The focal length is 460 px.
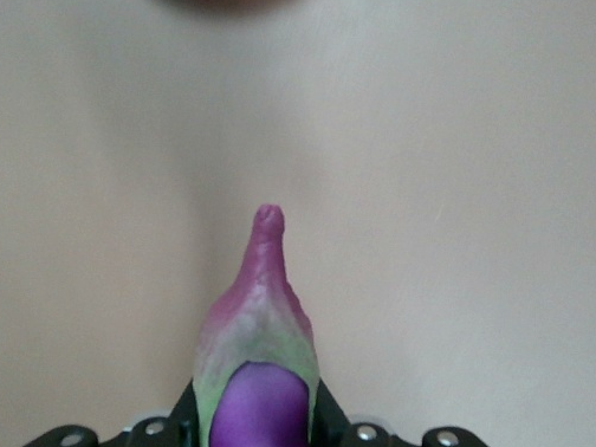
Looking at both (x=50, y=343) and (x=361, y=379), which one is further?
(x=50, y=343)

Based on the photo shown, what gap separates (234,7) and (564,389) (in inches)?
13.32

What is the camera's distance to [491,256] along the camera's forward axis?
1.000ft

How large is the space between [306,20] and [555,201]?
0.201 metres

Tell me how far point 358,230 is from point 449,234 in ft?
0.197

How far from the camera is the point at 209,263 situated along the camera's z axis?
32.3 centimetres

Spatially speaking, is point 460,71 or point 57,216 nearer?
point 460,71

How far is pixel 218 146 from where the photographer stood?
0.317 meters

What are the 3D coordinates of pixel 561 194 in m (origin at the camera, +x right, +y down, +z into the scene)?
(0.170, -0.019, 0.299)

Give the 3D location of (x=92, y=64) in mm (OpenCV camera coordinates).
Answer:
(-145, -112, 322)

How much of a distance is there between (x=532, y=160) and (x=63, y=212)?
32.7 cm

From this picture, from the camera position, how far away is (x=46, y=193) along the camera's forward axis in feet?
1.087

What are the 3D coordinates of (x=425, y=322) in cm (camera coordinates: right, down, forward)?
(8.6, 6.7, 31.1)

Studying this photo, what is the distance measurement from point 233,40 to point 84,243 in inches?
7.04

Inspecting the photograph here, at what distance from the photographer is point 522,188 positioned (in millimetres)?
301

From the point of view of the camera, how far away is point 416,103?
0.997 ft

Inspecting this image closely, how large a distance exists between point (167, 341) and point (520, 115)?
0.287 m

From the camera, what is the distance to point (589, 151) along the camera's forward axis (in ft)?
0.971

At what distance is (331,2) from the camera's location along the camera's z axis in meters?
0.304

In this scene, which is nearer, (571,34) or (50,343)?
(571,34)

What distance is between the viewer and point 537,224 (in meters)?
0.301
